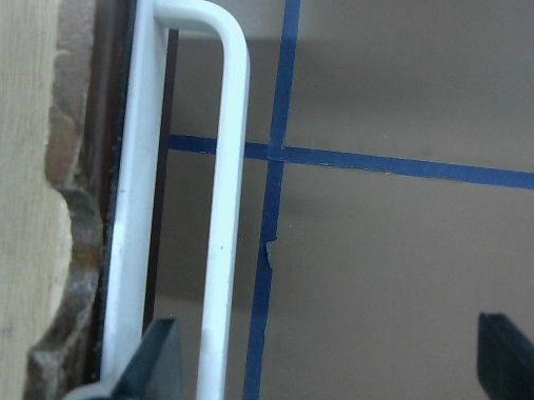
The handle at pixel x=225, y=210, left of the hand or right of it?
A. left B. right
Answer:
A
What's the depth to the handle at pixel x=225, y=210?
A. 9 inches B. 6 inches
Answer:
B
